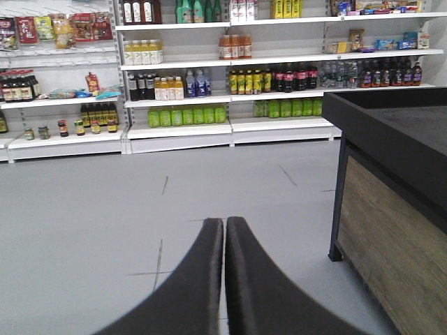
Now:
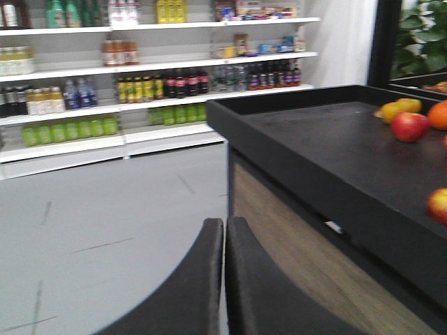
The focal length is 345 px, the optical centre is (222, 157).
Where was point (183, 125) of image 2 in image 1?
[287, 119]
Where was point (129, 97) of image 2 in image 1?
[240, 89]
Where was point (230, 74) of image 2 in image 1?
[342, 70]
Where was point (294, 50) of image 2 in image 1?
[416, 47]
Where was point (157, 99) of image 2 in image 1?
[265, 92]
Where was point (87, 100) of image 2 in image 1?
[203, 90]
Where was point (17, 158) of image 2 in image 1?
[142, 136]
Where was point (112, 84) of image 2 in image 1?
[225, 76]
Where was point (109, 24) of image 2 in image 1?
[229, 20]
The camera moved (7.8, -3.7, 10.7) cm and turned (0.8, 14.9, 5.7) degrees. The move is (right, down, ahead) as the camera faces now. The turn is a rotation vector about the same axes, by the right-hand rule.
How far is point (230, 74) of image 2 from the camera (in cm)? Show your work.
In image 1: (342, 70)
Lens distortion: small
Corrected for the turn = (342, 70) rotated by (-0.8, -14.9, -5.7) degrees = (239, 73)
Disparity in x = 239 - 230 = 9 px, too small to triangulate
Depth: about 313.3 cm
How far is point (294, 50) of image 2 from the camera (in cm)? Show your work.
In image 1: (416, 47)
Lens distortion: small
Corrected for the turn = (416, 47) rotated by (-0.8, -14.9, -5.7) degrees = (300, 50)
Disparity in x = 300 - 294 = 6 px, too small to triangulate
Depth: about 325.2 cm
